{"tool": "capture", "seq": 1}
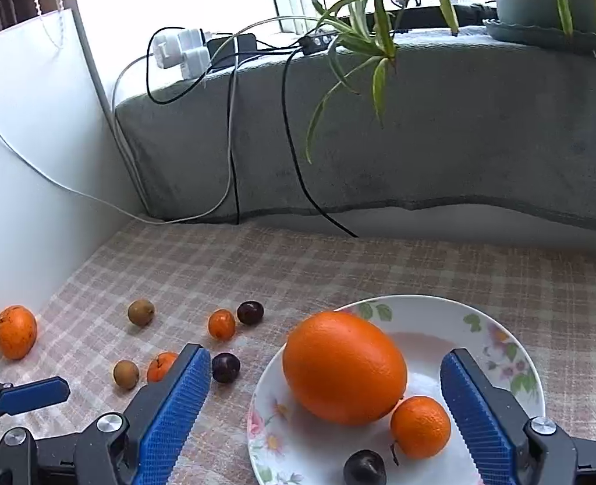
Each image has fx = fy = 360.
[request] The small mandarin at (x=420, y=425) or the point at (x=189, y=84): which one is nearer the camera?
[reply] the small mandarin at (x=420, y=425)
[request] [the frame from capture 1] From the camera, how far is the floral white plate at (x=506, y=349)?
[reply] 19.5 cm
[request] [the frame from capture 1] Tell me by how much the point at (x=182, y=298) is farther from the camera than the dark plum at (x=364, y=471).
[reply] 21.3 cm
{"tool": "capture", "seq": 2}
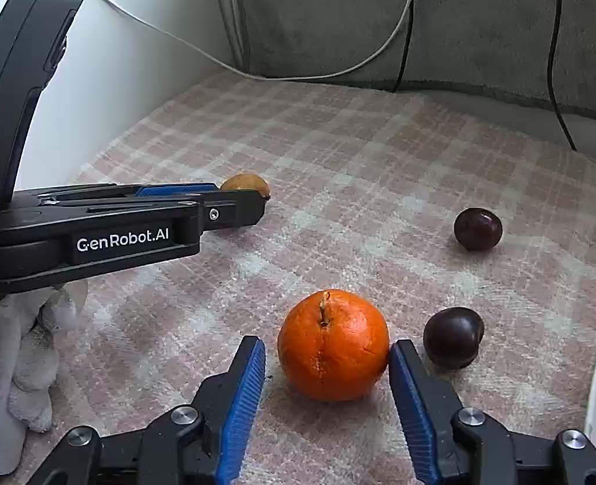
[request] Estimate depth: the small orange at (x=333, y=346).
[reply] 11.1 cm
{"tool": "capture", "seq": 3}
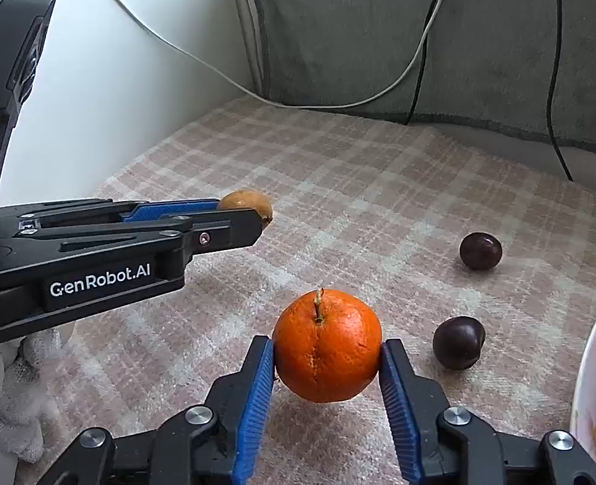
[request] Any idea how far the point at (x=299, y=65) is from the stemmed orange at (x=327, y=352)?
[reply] 36.9 cm
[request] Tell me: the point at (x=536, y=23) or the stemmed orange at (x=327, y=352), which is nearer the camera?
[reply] the stemmed orange at (x=327, y=352)
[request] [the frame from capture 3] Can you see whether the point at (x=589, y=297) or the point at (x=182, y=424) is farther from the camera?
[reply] the point at (x=589, y=297)
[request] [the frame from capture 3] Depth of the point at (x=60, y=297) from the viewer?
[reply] 8.2 cm
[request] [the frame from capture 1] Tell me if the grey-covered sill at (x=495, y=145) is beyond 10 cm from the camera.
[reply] yes
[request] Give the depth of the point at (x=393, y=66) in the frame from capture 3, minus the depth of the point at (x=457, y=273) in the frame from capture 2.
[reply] 15.3 cm
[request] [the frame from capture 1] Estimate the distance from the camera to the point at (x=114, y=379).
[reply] 28.2 cm
